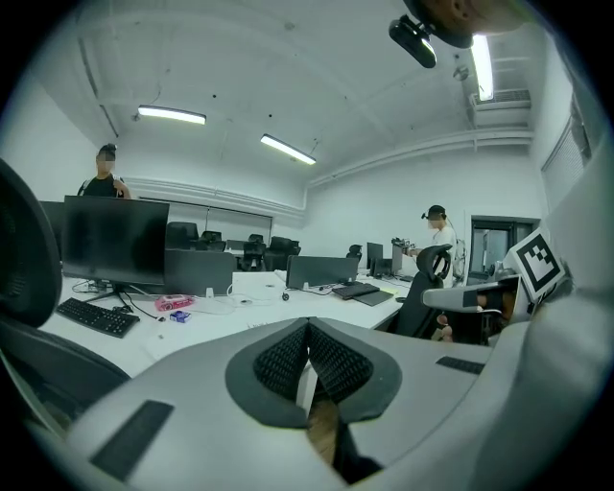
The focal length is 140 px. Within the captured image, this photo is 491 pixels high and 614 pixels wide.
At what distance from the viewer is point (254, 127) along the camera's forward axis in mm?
2381

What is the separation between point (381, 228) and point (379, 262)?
3.700 ft

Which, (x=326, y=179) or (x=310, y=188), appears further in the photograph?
(x=310, y=188)

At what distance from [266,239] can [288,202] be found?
1.251m

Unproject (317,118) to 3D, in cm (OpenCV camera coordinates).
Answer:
(20.3, -239.3, 216.6)

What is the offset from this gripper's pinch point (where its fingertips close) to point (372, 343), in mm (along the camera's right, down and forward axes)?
(26, -4, -48)

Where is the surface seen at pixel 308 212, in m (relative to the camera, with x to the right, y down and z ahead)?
(0.070, -1.059, 4.350)

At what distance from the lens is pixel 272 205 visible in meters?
3.643

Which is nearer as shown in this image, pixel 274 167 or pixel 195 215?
pixel 195 215

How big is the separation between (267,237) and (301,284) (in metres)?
3.434

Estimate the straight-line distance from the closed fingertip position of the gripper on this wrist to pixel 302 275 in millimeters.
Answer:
951

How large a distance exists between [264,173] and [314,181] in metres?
1.389

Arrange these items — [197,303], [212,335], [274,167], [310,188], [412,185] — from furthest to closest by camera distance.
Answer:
[310,188] > [274,167] > [412,185] > [197,303] > [212,335]

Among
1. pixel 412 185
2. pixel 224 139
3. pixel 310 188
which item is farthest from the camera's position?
pixel 310 188

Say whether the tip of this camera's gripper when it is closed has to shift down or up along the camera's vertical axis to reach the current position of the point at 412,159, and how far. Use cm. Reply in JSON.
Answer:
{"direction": "up", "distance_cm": 170.7}

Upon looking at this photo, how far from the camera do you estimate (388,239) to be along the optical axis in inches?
96.50

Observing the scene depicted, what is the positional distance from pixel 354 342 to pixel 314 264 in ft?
3.399

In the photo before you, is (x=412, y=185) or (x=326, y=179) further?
(x=326, y=179)

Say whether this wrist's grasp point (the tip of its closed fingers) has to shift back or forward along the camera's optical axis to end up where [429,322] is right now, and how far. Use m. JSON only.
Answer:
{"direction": "forward", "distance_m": 0.268}

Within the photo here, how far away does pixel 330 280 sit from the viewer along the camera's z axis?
121.9 centimetres

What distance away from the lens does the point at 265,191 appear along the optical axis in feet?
11.554

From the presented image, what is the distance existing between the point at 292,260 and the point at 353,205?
2.636m

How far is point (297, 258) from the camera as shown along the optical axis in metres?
1.008

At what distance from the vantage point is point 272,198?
3.667m

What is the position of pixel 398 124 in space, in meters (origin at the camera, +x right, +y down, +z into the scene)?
(1.665, -2.218, 1.875)

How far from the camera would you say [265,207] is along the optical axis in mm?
3590

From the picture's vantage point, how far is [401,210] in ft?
7.533
